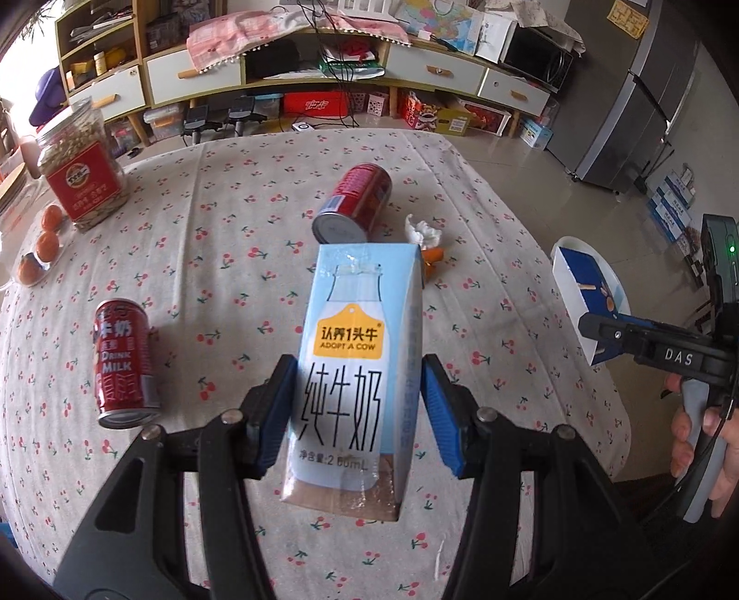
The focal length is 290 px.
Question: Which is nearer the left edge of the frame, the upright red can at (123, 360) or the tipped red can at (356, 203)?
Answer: the upright red can

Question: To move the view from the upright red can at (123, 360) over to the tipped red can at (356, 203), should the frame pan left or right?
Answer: right

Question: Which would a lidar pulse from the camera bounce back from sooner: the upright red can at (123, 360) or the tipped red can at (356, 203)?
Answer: the upright red can

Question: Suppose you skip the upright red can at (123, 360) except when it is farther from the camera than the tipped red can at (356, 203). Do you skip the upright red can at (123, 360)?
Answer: yes

